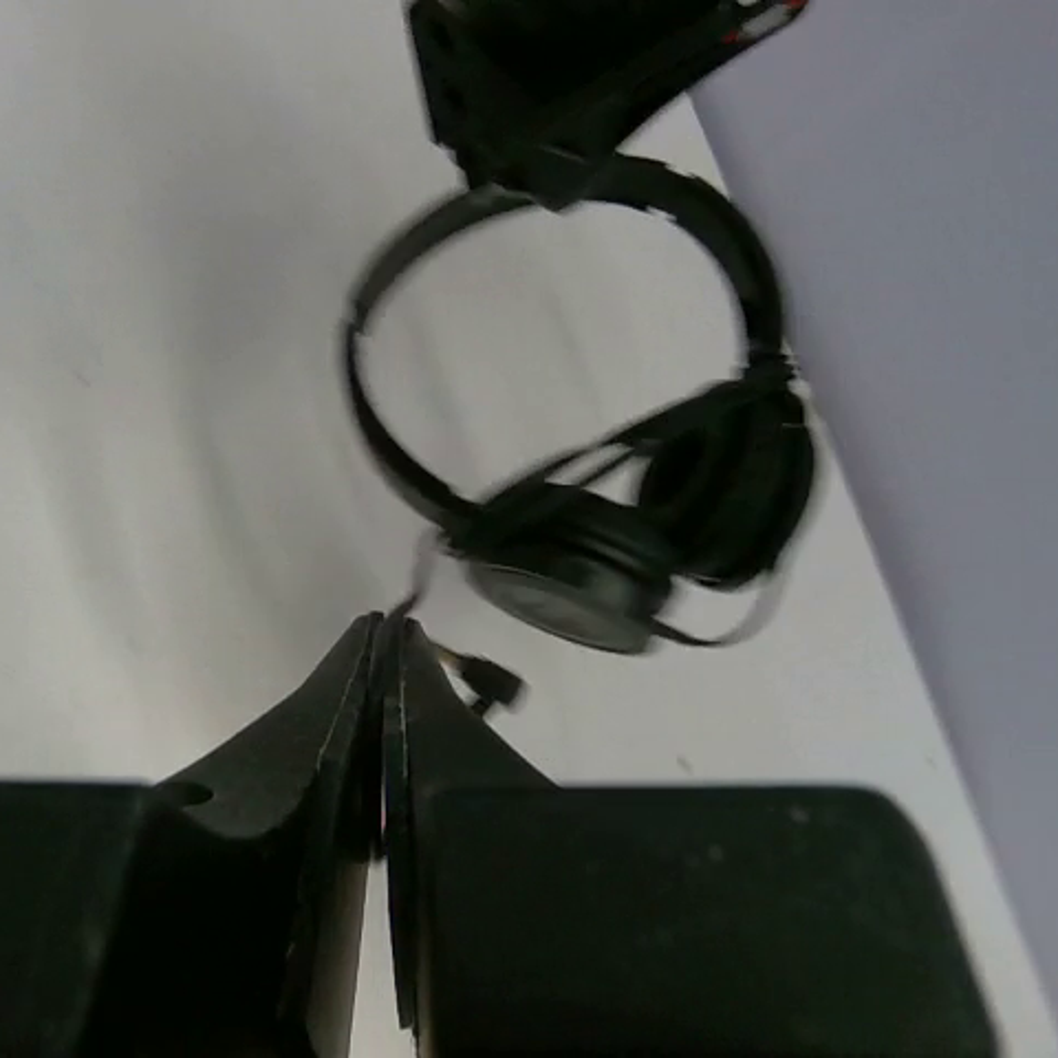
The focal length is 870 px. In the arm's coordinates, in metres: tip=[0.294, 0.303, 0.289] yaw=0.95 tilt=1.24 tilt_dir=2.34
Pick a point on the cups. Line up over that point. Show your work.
Cups: pixel (741, 472)
Spot straight below the gripper: (126, 741)
Gap right in the image ≈ 0.131 m
Gap up in the image ≈ 0.068 m
Image right, in the arm's axes = (cos(yaw), sin(yaw)) = (cos(0.95), sin(0.95)) = (0.582, 0.813)
Image up, in the arm's axes = (-sin(yaw), cos(yaw)) = (-0.813, 0.582)
Move = gap right × image right + gap up × image up = 0.131 × (0.582, 0.813) + 0.068 × (-0.813, 0.582) = (0.021, 0.146) m
Target = tip + move = (0.294, 0.303) + (0.021, 0.146) = (0.315, 0.449) m
Length of the move = √(0.021² + 0.146²) = 0.148 m
Lined up before the move (within 0.02 m)? 0.148 ≥ 0.02, so no
